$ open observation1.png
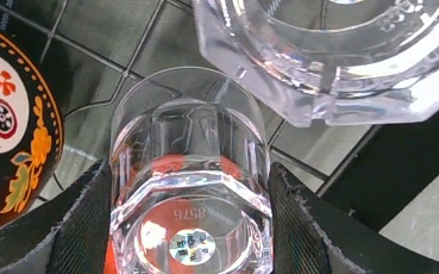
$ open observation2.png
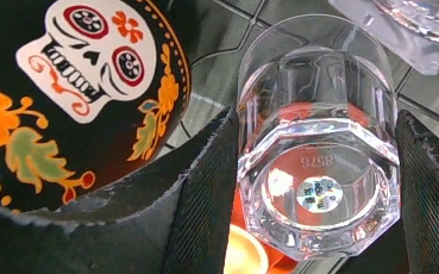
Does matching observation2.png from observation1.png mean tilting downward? yes
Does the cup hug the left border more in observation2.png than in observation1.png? no
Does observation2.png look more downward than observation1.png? yes
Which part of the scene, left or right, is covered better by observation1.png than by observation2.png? right
